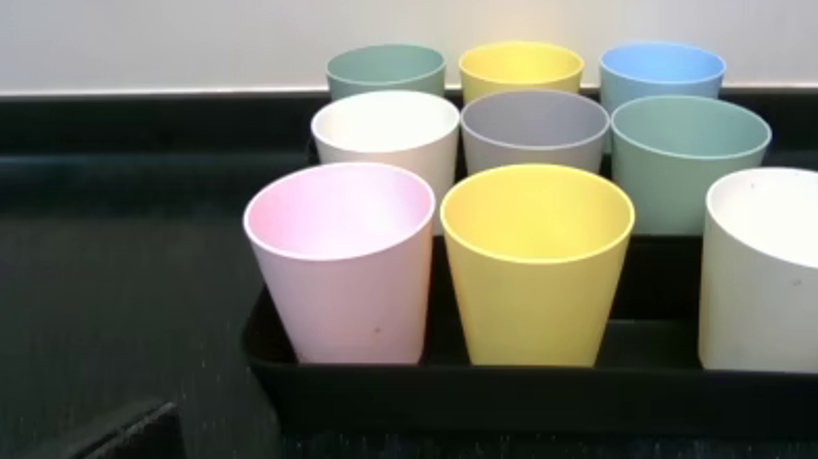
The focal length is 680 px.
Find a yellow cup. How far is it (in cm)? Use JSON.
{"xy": [537, 218], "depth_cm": 30.2}
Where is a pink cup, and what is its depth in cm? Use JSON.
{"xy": [339, 220], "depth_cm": 30.0}
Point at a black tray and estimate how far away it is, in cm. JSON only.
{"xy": [647, 395], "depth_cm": 26.5}
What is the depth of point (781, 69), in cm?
47.1
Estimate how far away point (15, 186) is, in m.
0.476
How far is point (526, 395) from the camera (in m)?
0.268
